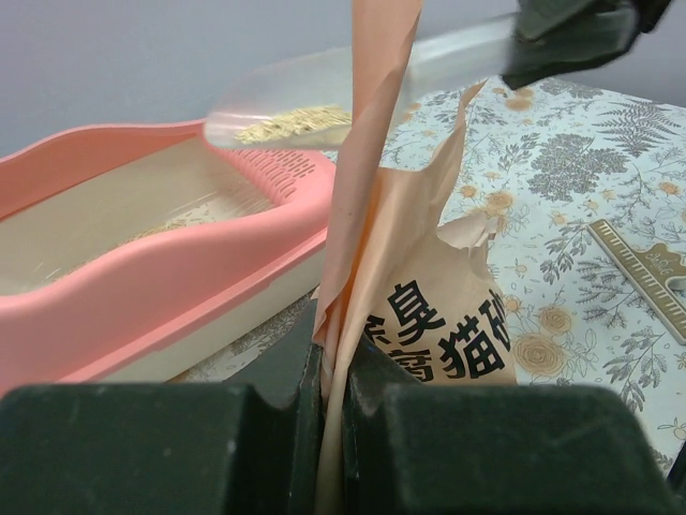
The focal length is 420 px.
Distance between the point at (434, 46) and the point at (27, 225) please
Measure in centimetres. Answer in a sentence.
The segment joining the point at (434, 46) and the point at (27, 225) has a length of 46.1 cm.
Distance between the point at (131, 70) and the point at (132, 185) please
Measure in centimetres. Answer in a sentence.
The segment joining the point at (131, 70) and the point at (132, 185) has a length of 22.6 cm.
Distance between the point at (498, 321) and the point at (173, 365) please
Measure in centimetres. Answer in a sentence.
The segment joining the point at (498, 321) and the point at (173, 365) has a length of 27.3 cm.
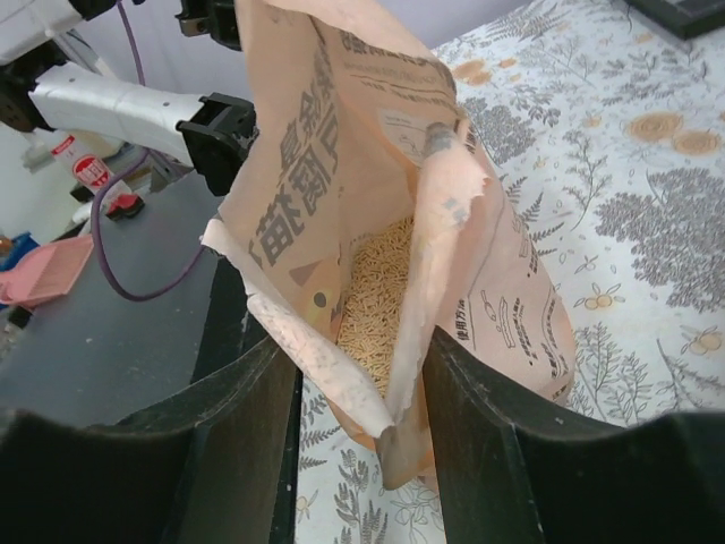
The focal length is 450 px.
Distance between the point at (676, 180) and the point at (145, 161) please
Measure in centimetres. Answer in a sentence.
The segment joining the point at (676, 180) and the point at (145, 161) has a length of 93.3 cm.
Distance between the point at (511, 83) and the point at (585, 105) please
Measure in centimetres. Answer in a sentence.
The segment joining the point at (511, 83) and the point at (585, 105) has a length of 11.2 cm.
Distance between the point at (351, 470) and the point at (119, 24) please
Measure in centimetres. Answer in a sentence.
The segment joining the point at (351, 470) and the point at (119, 24) has a length of 72.1 cm.
